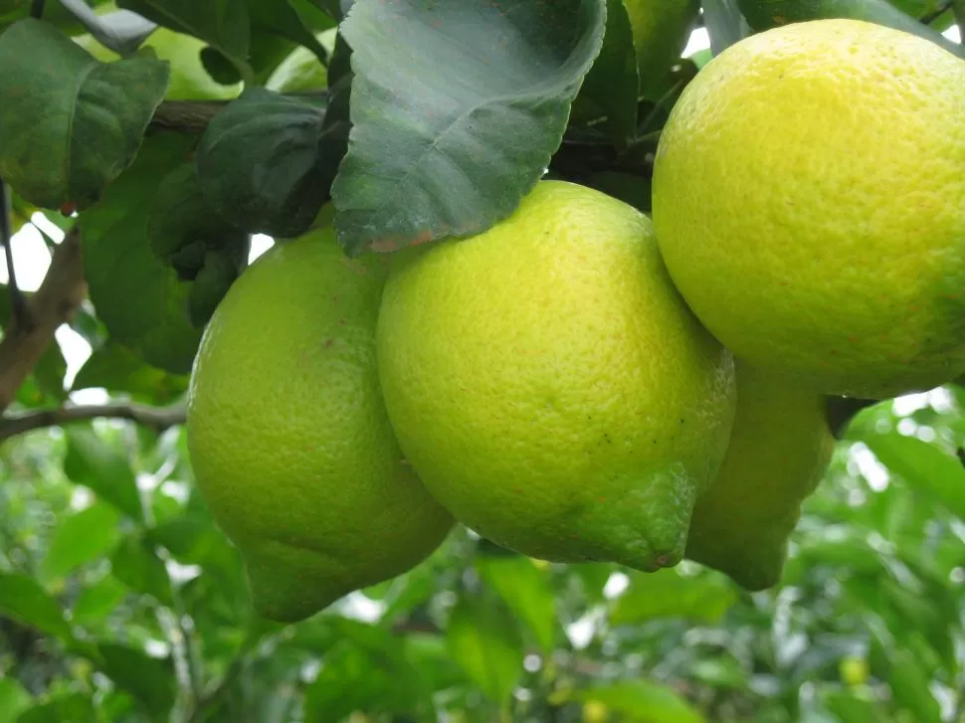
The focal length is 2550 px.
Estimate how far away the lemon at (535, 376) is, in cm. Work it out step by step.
Endpoints: (555, 180), (555, 562)
Actual span ≈ 7.1 cm
Span in pixels = 562 - 180 = 382 px
Distance = focal length × actual span / span in pixels = 2550 × 7.1 / 382 = 47.4 cm
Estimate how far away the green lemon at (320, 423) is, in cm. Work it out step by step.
Endpoints: (268, 250), (355, 591)
Actual span ≈ 7.0 cm
Span in pixels = √((355 - 268)² + (591 - 250)²) = 352 px
Distance = focal length × actual span / span in pixels = 2550 × 7.0 / 352 = 50.7 cm
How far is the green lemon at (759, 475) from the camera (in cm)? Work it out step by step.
Endpoints: (794, 386), (736, 583)
Actual span ≈ 4.3 cm
Span in pixels = √((794 - 736)² + (583 - 386)²) = 205 px
Distance = focal length × actual span / span in pixels = 2550 × 4.3 / 205 = 53.5 cm
